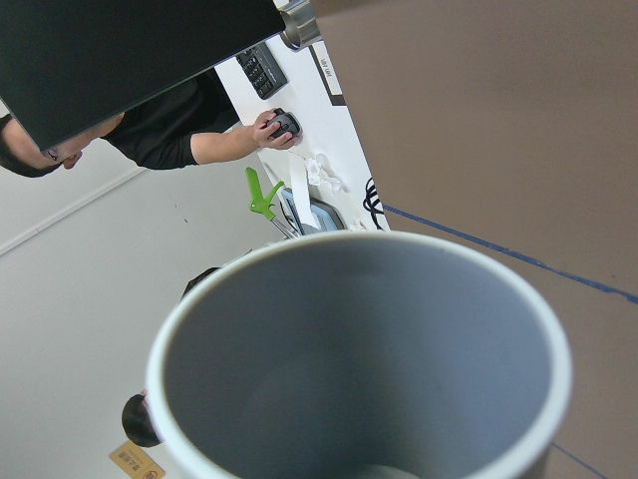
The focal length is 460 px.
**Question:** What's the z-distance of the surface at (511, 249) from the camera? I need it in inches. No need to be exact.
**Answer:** 21 in

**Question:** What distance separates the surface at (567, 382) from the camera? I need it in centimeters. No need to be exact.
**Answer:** 8 cm

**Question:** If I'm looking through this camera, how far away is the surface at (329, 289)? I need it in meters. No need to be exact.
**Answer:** 0.12 m

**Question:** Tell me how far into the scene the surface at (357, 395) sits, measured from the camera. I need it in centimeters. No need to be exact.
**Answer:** 14 cm

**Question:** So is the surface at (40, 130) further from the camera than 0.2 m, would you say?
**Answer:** Yes

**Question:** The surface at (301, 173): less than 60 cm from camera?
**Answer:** No

